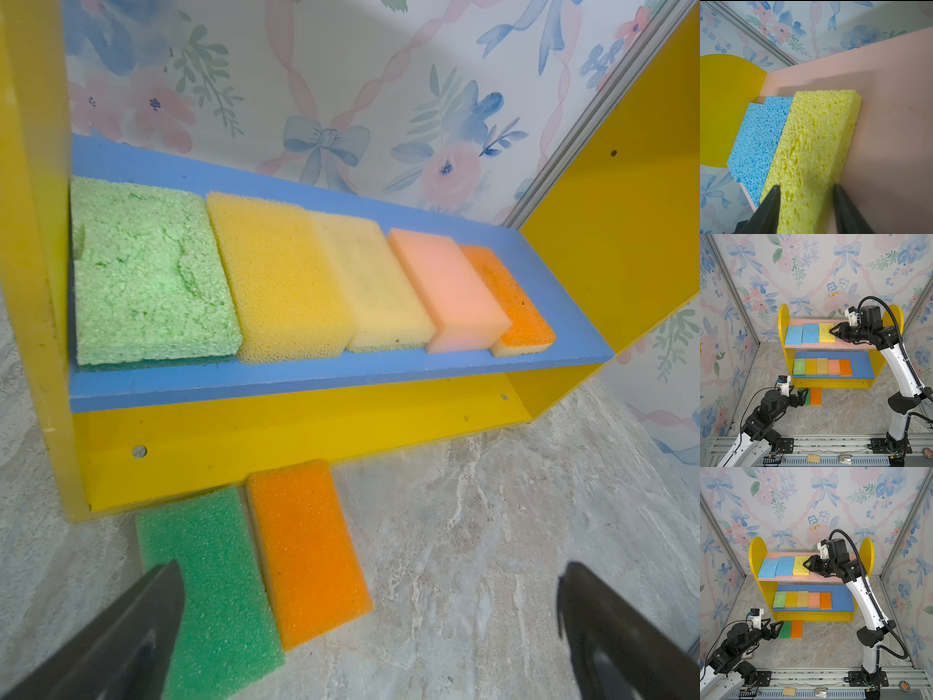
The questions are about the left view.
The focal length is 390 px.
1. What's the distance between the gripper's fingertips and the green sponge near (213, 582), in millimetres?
The fingertips are 216mm from the green sponge near (213, 582).
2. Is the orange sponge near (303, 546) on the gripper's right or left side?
Hmm, left.
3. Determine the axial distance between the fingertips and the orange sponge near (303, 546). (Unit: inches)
The orange sponge near (303, 546) is 5.8in ahead.
